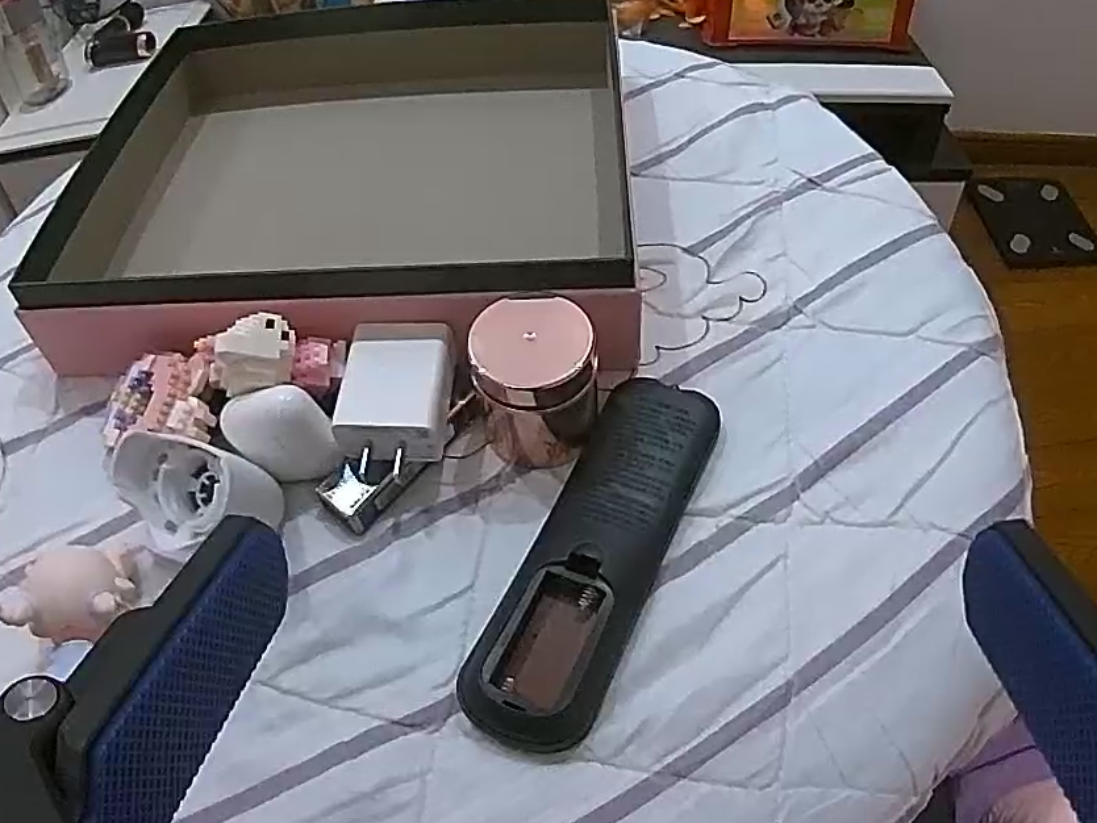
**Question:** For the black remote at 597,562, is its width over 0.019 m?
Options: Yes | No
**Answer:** Yes

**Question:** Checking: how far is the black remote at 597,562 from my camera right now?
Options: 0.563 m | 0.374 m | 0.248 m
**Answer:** 0.248 m

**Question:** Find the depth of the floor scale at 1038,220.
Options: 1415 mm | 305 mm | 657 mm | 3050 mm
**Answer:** 1415 mm

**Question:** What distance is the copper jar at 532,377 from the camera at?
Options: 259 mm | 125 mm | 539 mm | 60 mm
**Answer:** 259 mm

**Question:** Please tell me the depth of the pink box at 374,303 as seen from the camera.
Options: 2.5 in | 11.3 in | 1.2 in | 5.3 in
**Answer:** 11.3 in

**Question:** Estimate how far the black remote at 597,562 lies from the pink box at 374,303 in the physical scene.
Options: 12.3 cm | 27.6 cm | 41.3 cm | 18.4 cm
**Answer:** 12.3 cm

